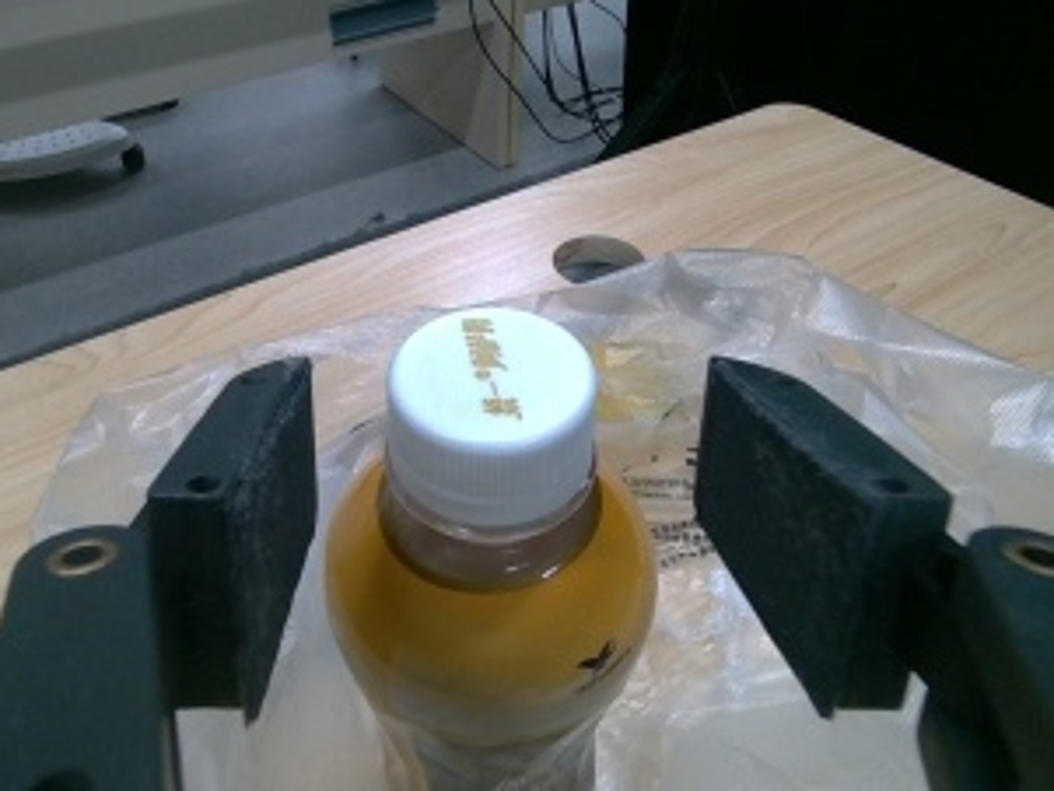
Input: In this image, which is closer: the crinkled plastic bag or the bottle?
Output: The bottle
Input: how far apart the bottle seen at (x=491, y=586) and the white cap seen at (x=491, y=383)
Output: About 1.2 inches
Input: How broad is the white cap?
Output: About 1.1 inches
